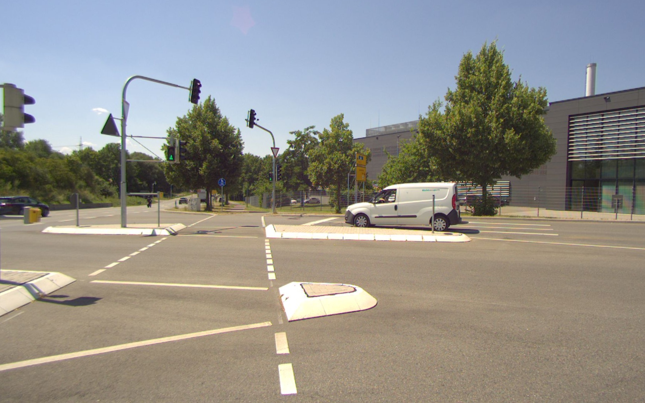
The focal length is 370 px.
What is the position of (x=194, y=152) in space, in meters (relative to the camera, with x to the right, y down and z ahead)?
(-12.69, -4.68, 36.80)

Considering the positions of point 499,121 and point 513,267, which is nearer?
point 513,267

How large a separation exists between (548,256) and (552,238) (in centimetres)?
359

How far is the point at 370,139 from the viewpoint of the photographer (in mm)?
72195

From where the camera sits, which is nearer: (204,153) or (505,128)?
(505,128)

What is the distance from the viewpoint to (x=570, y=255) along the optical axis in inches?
345

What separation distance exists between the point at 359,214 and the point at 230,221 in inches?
243

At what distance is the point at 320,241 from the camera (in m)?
10.8

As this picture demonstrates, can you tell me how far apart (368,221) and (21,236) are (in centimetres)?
1182

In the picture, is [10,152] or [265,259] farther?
[10,152]

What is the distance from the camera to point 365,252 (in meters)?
9.27

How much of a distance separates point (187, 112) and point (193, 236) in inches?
1166

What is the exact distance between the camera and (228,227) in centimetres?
1434

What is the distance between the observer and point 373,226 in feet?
44.5

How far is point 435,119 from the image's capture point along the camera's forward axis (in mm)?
22655

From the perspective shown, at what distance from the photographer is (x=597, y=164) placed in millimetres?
38951

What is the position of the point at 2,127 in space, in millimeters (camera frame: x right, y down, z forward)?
(-4474, -1001, 5190)

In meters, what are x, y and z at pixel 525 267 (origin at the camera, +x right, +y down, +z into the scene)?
(4.07, 1.27, 7.52)

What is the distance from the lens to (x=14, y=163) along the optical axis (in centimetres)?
4758

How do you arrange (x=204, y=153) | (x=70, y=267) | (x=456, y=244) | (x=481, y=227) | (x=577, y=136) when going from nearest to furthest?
(x=70, y=267), (x=456, y=244), (x=481, y=227), (x=204, y=153), (x=577, y=136)

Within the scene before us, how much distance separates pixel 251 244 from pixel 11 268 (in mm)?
5093

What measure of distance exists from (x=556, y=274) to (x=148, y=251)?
28.8 feet

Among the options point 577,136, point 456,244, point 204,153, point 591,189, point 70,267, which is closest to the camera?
point 70,267
